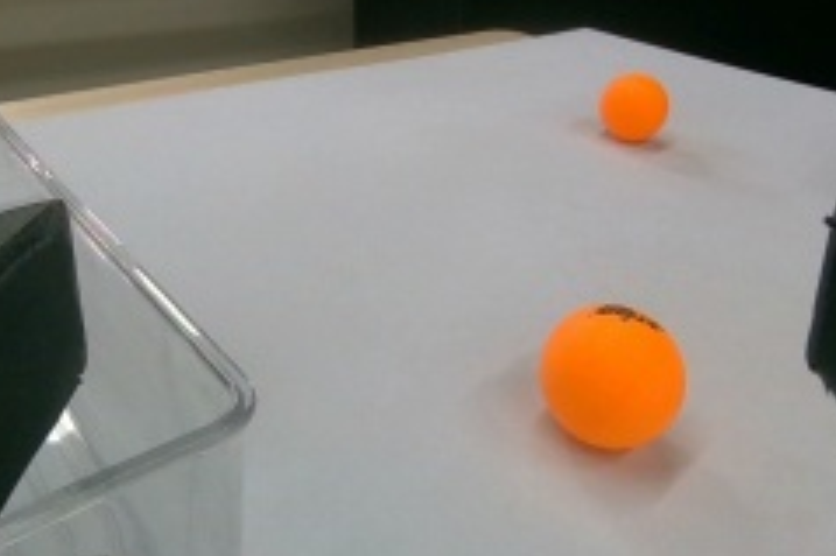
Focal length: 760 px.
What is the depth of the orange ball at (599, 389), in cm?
21.2
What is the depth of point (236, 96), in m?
0.487
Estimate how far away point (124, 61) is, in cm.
162.5
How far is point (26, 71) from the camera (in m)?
1.509
